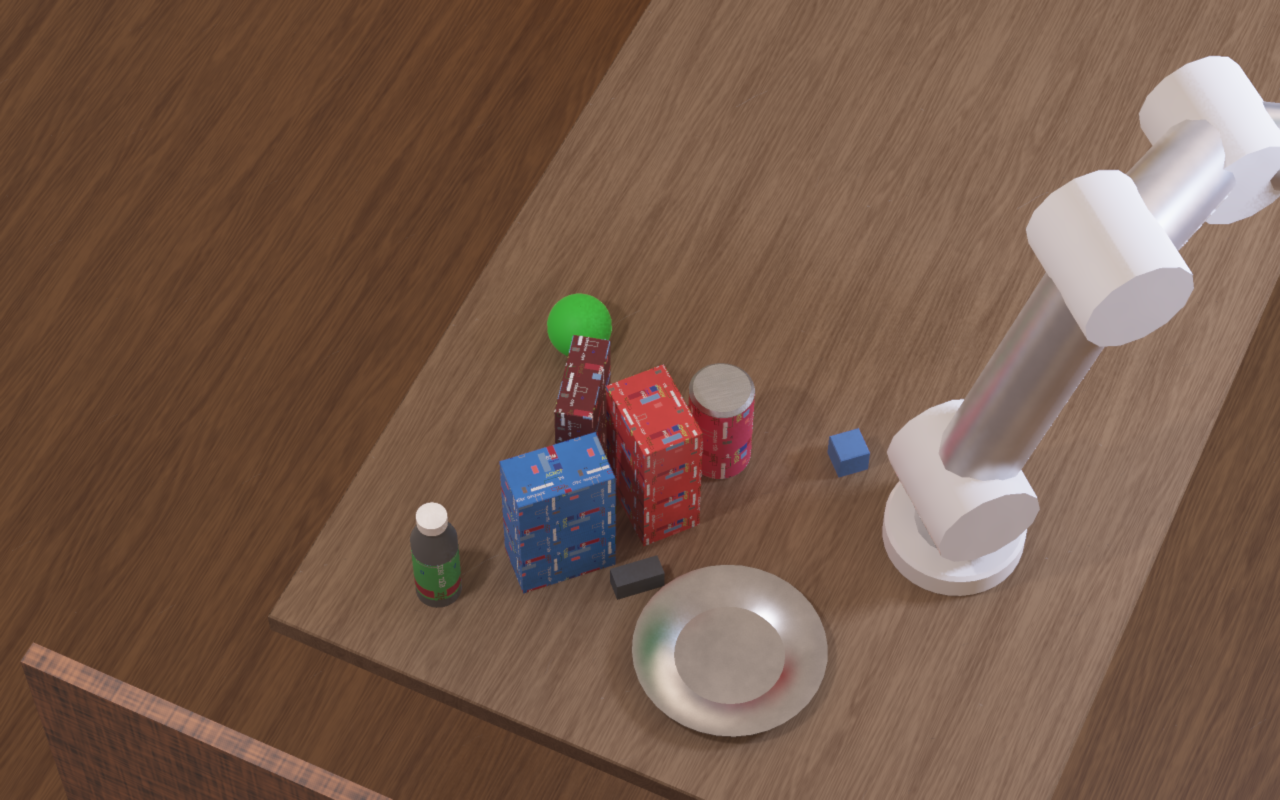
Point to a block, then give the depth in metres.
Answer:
[637, 577], 2.965 metres

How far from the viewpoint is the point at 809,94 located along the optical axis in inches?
131.73

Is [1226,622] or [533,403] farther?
[1226,622]

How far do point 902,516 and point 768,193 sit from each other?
0.455m

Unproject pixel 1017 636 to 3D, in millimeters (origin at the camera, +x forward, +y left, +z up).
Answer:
(2958, -374, -234)

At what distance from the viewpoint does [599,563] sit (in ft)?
9.803

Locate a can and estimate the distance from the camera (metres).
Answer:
[723,418], 2.961 metres

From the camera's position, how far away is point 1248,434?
417.9 centimetres

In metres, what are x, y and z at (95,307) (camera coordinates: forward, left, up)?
(4.291, 0.783, 0.133)

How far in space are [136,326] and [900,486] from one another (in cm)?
160.9

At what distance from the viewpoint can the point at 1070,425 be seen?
3.099m

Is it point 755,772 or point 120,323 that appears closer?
point 755,772

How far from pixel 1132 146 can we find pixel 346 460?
1323 mm

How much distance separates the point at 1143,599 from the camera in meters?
4.029

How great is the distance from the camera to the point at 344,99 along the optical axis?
4.510 m

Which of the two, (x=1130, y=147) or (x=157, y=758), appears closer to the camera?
(x=157, y=758)

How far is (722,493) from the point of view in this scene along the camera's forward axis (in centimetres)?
305.0

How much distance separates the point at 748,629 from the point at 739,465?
0.184 meters

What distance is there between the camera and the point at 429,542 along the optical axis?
9.459 feet
